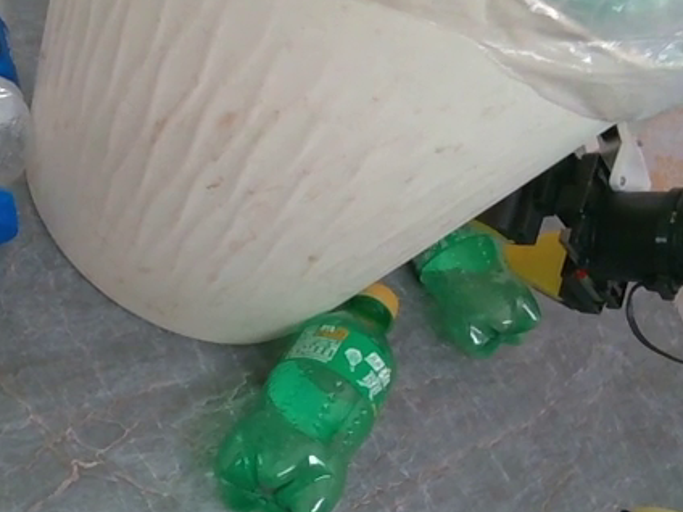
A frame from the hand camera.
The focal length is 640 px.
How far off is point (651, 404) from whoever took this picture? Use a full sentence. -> The camera sees point (651, 404) at a depth of 58.8cm.
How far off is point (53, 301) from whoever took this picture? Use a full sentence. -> The camera sees point (53, 301) at a depth of 30.7cm.
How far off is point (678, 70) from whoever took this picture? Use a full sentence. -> The camera sees point (678, 70) at a depth of 18.8cm.
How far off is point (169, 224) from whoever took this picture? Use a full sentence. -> The camera sees point (169, 224) at a depth of 26.5cm.
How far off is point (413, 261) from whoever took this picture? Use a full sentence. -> The camera sees point (413, 261) at a depth of 47.0cm.
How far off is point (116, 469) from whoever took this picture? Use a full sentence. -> The camera sees point (116, 469) at a depth of 28.2cm.
